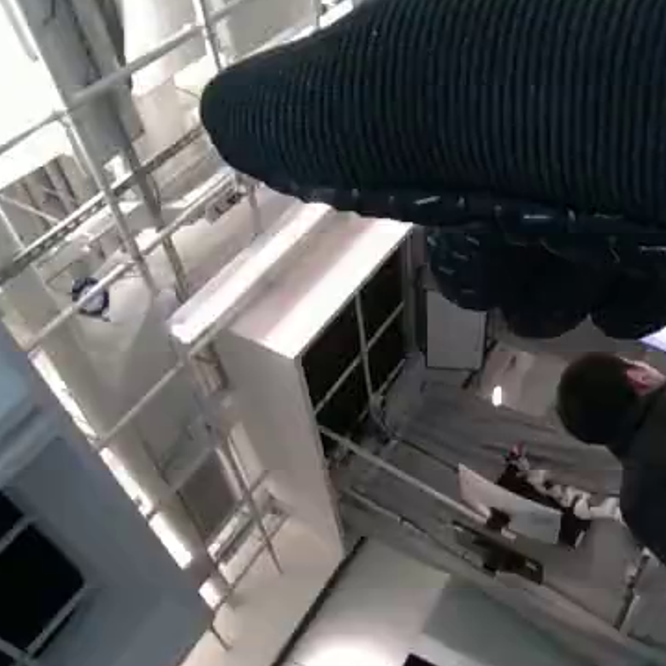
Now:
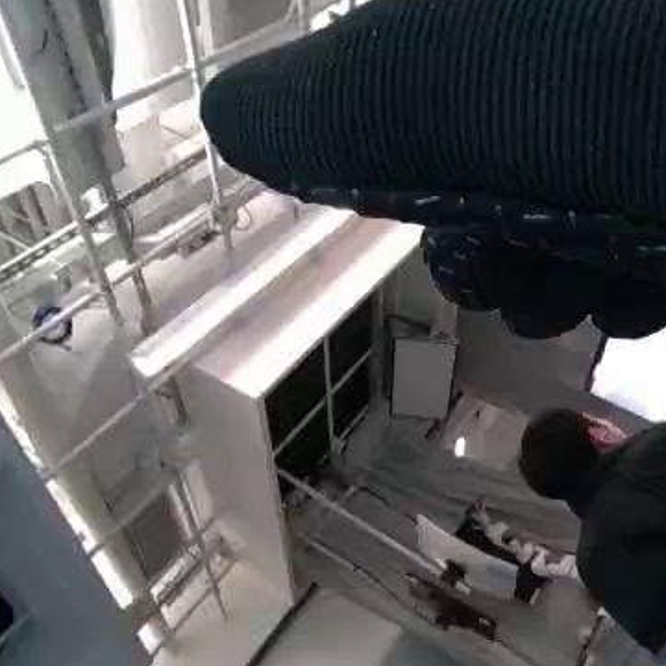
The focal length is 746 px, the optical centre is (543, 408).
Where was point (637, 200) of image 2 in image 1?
on the gripper
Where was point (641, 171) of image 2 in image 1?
on the gripper
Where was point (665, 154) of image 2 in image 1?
on the gripper
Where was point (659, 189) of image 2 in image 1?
on the gripper
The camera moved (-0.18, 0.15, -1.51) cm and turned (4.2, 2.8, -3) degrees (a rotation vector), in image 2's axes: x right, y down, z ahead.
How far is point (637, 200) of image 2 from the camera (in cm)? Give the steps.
Same point in image 1: it moves with the camera, so can't triangulate
Depth ≈ 7.2 cm
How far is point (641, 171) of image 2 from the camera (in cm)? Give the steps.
Same point in image 1: it moves with the camera, so can't triangulate
Depth ≈ 7.0 cm
